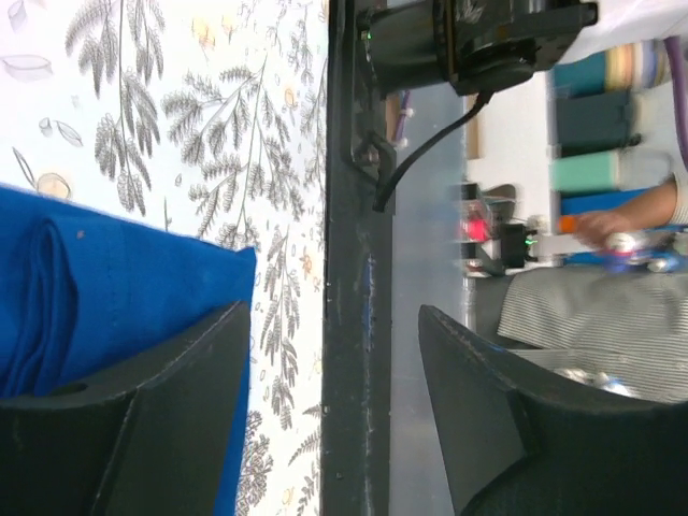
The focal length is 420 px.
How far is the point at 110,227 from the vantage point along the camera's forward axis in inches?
4.57

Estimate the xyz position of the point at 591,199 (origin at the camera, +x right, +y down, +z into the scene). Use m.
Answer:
(1.228, -0.299, 2.001)

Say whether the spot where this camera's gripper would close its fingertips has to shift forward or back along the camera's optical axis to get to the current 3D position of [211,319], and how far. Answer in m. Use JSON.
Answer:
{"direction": "back", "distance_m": 0.026}

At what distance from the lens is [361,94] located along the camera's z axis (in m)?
0.32

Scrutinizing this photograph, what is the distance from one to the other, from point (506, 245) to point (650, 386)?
0.38 m

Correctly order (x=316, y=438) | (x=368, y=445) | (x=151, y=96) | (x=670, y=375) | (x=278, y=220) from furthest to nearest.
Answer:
(x=670, y=375) → (x=368, y=445) → (x=316, y=438) → (x=278, y=220) → (x=151, y=96)

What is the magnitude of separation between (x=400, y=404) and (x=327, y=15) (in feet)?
1.10

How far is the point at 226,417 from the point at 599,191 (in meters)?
2.32

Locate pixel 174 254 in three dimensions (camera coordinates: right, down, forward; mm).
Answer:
(-51, -2, 133)

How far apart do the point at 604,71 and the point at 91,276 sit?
8.128 ft

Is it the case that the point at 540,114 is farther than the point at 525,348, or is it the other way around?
the point at 540,114

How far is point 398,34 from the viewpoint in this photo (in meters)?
0.30

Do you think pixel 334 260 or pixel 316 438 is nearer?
pixel 316 438

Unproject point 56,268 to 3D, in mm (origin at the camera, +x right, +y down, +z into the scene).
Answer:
(-70, 2, 104)

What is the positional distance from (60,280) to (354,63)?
26.6cm

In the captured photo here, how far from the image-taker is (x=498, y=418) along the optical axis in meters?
0.08

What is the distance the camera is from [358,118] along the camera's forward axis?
0.32 meters

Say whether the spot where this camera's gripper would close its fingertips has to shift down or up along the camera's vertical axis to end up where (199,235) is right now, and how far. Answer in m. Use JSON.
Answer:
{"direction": "up", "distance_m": 0.029}

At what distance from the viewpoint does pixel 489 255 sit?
33.98 inches

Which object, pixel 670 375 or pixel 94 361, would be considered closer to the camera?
pixel 94 361

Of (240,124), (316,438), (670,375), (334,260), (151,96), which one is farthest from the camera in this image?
(670,375)

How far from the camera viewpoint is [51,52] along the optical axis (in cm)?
12.2

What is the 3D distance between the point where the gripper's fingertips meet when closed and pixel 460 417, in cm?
6.3

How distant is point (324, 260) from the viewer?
0.906 feet

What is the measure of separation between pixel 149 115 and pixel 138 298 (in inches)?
2.86

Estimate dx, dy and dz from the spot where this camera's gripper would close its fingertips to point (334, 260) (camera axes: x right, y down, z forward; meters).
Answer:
(0.001, -0.019, 0.139)

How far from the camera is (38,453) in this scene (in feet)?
0.16
